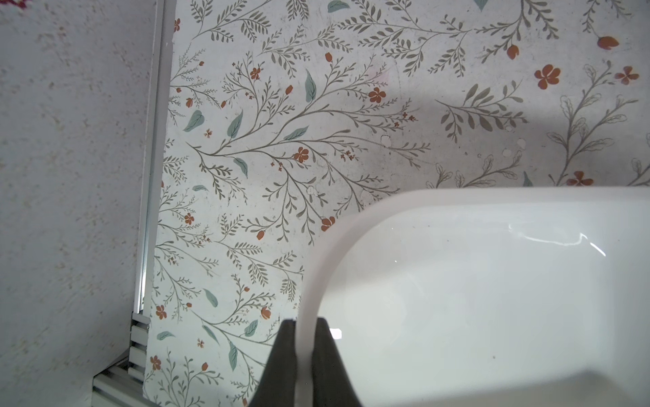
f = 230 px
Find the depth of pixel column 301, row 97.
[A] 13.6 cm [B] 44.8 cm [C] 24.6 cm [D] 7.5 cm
C

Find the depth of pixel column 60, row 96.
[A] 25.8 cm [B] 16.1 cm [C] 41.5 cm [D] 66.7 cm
A

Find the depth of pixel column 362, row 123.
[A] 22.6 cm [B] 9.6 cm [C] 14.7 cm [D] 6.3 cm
A

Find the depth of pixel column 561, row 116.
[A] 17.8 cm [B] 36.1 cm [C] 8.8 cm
A

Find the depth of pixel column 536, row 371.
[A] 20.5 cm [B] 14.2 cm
B

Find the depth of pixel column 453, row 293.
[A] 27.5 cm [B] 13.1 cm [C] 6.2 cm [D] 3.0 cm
B

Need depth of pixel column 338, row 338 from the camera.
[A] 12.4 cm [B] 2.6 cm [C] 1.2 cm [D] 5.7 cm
A

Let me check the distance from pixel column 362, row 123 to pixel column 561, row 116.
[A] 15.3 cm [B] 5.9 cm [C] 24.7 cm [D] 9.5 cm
A

